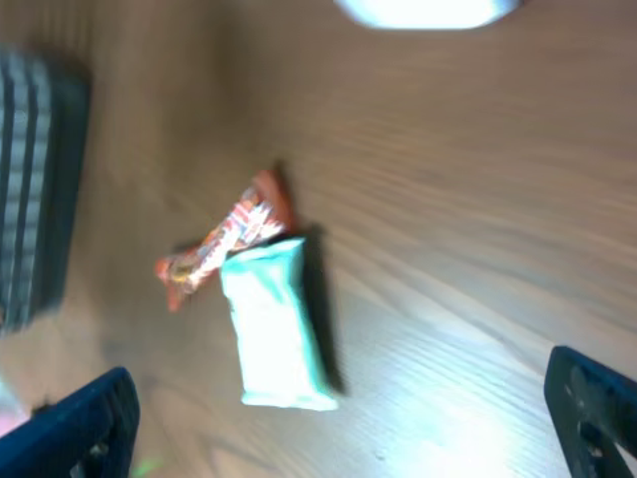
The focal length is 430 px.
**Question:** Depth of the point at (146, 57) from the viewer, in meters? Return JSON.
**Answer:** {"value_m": 0.452}

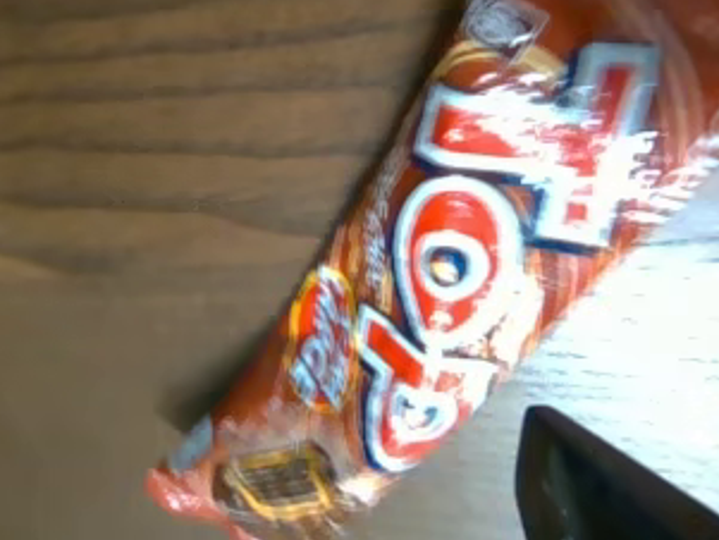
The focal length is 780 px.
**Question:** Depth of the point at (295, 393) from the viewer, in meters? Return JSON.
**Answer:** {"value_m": 0.177}

